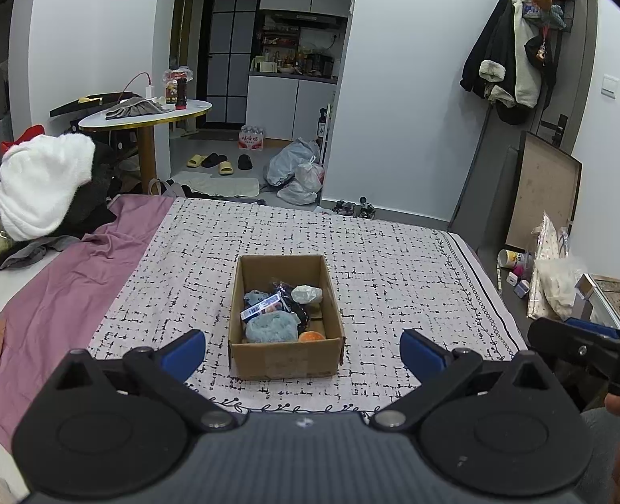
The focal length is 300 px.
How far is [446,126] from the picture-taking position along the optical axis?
60.43 inches

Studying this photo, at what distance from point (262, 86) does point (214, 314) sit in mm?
2605

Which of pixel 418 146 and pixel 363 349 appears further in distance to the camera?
pixel 418 146

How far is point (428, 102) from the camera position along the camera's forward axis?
4.796 feet

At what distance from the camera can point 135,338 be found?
441mm

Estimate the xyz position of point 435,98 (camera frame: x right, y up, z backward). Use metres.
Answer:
(0.724, 0.886, -1.443)

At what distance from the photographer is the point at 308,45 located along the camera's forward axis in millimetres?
2584

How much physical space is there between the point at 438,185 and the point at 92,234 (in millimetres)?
1849

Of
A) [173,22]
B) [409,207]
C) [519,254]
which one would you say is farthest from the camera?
[173,22]

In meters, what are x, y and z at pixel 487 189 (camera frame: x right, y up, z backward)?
(1.022, 0.366, -1.467)

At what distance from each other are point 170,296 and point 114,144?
3.825 feet

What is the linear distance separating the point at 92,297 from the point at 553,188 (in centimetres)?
143.7

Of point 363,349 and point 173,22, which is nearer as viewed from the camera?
point 363,349

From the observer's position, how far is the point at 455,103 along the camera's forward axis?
1.442 meters

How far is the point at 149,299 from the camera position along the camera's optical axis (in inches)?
20.34

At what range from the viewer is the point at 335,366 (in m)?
0.412

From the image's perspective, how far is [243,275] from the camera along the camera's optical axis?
1.765 ft

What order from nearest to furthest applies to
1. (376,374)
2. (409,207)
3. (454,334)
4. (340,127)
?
(376,374)
(454,334)
(340,127)
(409,207)

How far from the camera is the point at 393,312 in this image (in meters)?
0.595

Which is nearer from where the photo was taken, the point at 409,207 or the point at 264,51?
the point at 409,207

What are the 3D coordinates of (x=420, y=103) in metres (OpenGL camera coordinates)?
(0.639, 0.854, -1.473)

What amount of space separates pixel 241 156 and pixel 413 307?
2.074m

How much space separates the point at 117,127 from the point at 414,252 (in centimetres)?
99.2
